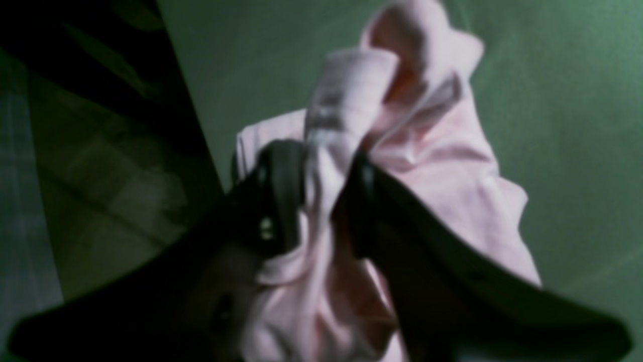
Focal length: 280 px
How far from the camera would you say the point at [269, 78] is, in centimeters? Answer in JSON.
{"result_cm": 19.5}
depth from camera for the point at [84, 257]
I need it in centimeters. Answer in JSON.
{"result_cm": 112.6}
Between the point at [107, 173] and the point at [219, 76], what's closest to the camera? Answer in JSON.
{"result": "point at [219, 76]"}
What is the depth value of the point at [34, 287], in centimeters? Answer in JSON.
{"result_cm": 109.4}
What distance separates the point at [8, 307] from the camera, in centimeters? Answer in JSON.
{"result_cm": 100.6}
